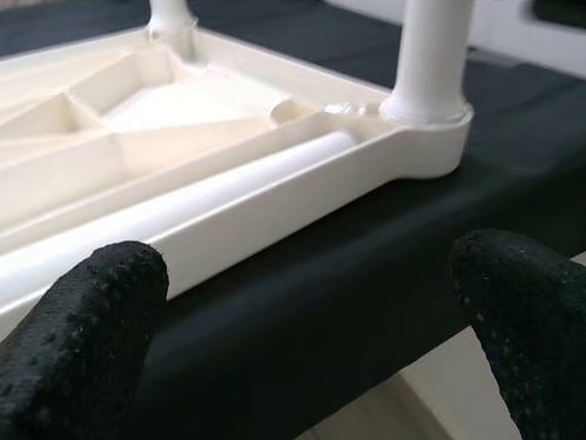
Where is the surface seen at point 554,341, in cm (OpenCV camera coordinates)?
(3.8, 1.8, 7.1)

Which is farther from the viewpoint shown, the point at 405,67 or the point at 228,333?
the point at 405,67

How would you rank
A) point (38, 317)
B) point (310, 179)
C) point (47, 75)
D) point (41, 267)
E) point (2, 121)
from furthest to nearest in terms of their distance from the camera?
1. point (47, 75)
2. point (2, 121)
3. point (310, 179)
4. point (41, 267)
5. point (38, 317)

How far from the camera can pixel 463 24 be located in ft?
0.822

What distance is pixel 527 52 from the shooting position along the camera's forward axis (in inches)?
18.04

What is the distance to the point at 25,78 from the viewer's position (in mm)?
408

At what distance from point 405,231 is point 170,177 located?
127 millimetres

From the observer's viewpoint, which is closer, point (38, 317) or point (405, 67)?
point (38, 317)

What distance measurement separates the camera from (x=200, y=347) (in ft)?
0.678

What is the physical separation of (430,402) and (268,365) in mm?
683

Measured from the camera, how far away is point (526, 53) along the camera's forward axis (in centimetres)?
46.0

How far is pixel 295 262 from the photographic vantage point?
23.9 centimetres

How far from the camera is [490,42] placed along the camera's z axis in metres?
0.490

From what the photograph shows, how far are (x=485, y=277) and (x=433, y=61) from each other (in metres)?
0.201

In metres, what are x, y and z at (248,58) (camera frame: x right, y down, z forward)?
(-0.039, -0.142, 0.419)

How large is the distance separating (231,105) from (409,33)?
0.167m

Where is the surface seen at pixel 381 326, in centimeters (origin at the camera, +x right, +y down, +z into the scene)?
(4.7, 5.7, 25.8)

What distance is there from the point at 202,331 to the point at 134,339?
131mm

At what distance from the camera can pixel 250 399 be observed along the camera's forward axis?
0.746 ft

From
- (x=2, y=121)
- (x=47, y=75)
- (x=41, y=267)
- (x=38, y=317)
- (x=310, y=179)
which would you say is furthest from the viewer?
(x=47, y=75)

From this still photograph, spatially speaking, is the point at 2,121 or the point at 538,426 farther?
the point at 2,121

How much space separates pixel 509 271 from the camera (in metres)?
0.083

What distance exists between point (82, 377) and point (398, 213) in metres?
0.223
